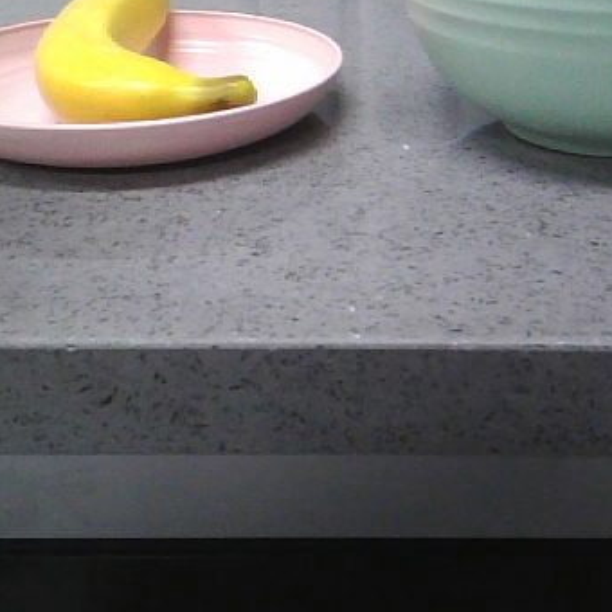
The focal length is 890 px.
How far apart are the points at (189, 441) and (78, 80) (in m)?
0.17
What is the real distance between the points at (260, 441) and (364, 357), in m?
0.04
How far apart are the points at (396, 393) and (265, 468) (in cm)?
6.3
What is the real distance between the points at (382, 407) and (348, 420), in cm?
1.1
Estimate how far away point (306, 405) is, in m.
0.26
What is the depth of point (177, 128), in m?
0.34
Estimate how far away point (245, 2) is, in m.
0.85
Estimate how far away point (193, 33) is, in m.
0.51
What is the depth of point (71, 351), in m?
0.25
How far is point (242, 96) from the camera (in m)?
0.35
